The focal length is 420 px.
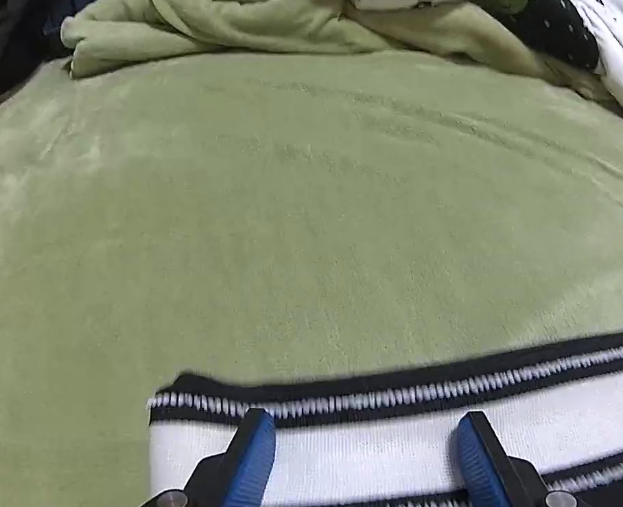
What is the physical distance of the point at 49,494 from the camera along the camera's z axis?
0.12 m

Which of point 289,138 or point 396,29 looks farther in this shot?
point 396,29

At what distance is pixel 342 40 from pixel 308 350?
1.474ft

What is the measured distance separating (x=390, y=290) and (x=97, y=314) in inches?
5.80

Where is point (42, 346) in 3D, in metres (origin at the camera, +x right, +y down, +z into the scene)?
(-0.136, 0.040, 0.177)

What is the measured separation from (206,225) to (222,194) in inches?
1.26

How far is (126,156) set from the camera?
31.0 cm

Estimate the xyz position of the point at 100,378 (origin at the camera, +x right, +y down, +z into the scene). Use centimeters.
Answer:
(-9.5, 5.1, 16.4)

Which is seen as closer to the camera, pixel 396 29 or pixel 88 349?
pixel 88 349

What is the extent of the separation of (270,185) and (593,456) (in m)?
0.23

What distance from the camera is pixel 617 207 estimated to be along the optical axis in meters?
0.28

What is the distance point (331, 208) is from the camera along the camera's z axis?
0.826ft

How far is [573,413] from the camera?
0.364 ft

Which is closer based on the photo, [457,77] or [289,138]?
[289,138]

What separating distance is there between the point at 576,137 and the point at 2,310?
1.666ft

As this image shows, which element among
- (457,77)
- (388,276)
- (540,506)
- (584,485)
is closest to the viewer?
(540,506)

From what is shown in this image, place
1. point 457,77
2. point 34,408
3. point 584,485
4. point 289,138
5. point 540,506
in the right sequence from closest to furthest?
point 540,506 → point 584,485 → point 34,408 → point 289,138 → point 457,77

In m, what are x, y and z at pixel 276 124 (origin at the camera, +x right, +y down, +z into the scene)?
(-0.030, -0.108, 0.340)

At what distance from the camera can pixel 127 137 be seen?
1.103ft

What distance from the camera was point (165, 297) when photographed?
0.654 feet

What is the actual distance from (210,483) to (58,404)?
117 mm

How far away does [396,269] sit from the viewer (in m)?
0.21

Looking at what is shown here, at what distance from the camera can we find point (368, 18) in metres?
0.50
